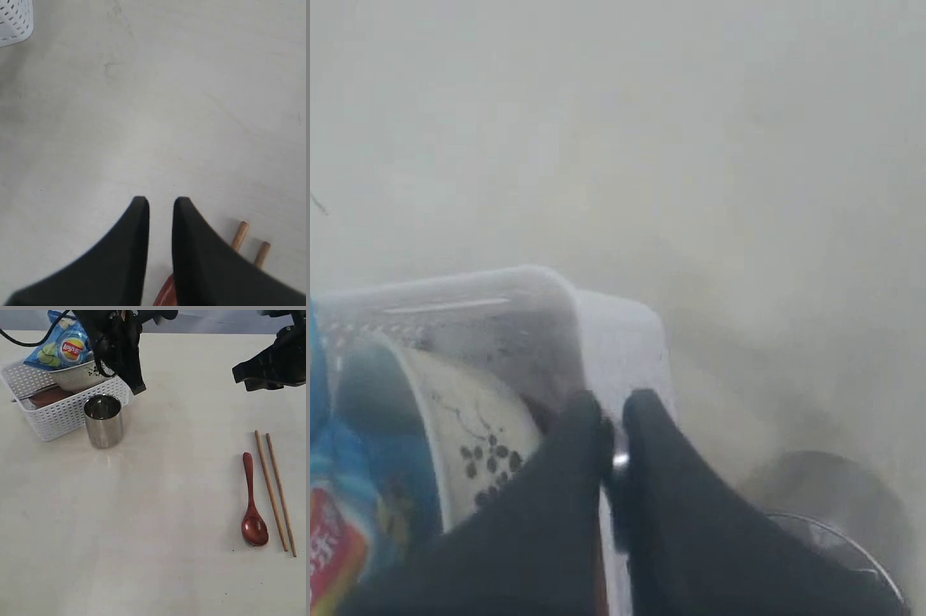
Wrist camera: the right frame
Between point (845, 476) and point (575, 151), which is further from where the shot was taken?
point (575, 151)

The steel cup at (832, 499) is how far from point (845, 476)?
1.0 cm

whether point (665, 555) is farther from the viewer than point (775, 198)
no

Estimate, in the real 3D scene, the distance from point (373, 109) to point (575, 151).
12.4 cm

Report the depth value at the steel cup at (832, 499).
23.7 cm

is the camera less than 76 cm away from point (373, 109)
yes

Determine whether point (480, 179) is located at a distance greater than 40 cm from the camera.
no

